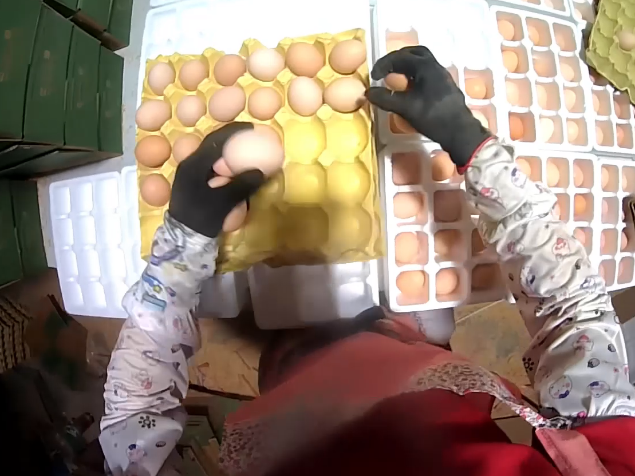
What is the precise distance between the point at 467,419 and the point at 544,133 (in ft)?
1.49

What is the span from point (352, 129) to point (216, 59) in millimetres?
199

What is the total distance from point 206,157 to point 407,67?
0.676 ft

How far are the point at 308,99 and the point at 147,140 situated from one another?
213 mm

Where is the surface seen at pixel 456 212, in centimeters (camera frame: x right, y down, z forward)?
(20.8, -3.7, 49.7)

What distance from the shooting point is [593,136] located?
0.44m

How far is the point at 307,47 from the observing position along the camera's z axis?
1.268ft

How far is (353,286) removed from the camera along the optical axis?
57.2cm

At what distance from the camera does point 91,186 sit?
1.671 feet

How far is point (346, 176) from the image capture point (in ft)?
1.32

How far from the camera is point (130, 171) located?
494 mm

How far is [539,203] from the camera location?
26.9 cm

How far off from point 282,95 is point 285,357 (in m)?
0.35

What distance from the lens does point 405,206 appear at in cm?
50.7

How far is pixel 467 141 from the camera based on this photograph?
279 mm

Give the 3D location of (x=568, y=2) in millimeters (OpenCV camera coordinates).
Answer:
(447, -428, 410)

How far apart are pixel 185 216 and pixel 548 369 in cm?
34.9

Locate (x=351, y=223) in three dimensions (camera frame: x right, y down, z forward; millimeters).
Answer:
(40, -17, 412)
